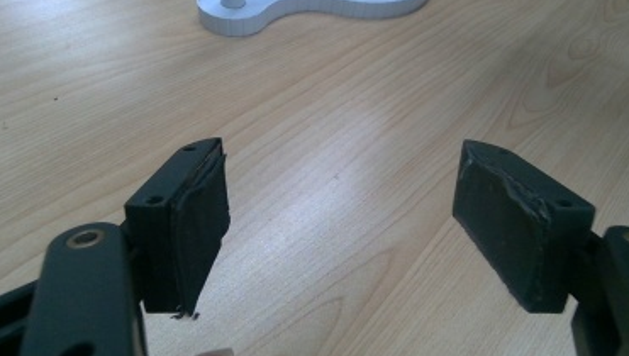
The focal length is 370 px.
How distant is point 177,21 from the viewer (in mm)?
296

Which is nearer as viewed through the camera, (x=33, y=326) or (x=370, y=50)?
(x=33, y=326)

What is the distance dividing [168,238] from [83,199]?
6.26 inches

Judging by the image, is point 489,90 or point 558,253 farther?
point 489,90

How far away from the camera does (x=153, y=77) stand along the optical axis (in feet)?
0.85

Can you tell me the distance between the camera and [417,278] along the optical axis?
0.19m

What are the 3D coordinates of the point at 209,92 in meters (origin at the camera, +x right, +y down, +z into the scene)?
(-0.073, -0.060, 0.255)

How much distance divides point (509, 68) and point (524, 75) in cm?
1.3

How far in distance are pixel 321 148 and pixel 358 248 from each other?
70mm

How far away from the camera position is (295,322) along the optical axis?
0.18 m

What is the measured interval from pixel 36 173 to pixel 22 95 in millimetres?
68

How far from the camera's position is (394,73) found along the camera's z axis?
0.938ft

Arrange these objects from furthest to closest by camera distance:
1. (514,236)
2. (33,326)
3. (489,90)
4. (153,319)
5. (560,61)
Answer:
1. (560,61)
2. (489,90)
3. (153,319)
4. (514,236)
5. (33,326)

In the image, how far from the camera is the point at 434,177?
23.3 cm

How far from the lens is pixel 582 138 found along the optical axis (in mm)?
266

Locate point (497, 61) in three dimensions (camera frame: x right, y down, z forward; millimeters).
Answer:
(157, -100, 310)

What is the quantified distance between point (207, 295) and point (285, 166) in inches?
3.39

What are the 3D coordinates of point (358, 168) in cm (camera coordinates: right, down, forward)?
(2.8, -0.6, 23.0)

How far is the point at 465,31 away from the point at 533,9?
101 mm

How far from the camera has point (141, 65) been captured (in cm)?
26.3

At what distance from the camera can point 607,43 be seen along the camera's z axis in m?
0.34

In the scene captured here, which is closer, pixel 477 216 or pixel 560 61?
pixel 477 216

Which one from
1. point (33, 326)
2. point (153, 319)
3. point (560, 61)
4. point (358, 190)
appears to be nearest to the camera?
point (33, 326)
